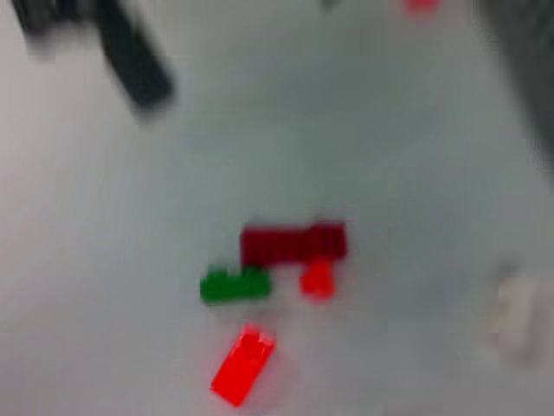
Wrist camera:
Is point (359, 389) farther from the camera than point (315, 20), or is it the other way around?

point (315, 20)

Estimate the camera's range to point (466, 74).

0.260 meters

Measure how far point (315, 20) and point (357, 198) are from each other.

0.094 meters

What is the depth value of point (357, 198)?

0.246 meters

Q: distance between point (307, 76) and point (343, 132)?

0.033 meters

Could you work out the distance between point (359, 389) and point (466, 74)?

0.158 meters

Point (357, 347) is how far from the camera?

0.231 meters

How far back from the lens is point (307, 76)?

0.259 meters

